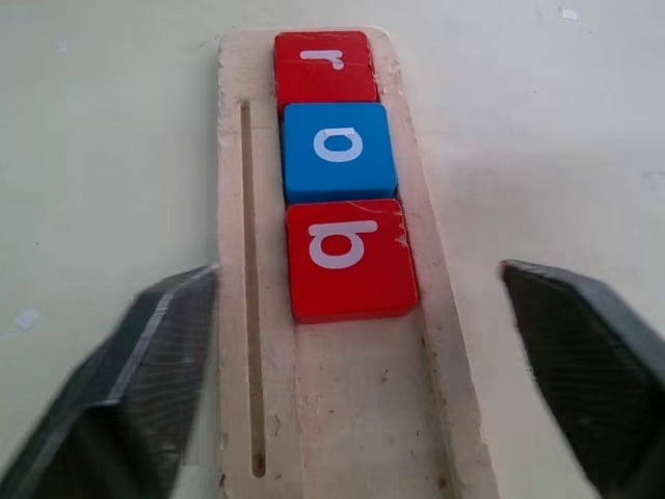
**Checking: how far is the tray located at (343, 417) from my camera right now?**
roughly 97 mm

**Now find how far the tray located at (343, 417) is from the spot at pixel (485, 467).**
roughly 34 mm

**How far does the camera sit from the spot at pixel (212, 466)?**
roughly 95 mm

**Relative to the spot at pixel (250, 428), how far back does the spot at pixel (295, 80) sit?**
roughly 36 mm

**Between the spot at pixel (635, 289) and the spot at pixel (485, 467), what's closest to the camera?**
the spot at pixel (485, 467)

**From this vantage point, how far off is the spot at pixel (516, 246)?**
roughly 120 mm

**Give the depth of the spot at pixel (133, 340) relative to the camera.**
roughly 65 mm

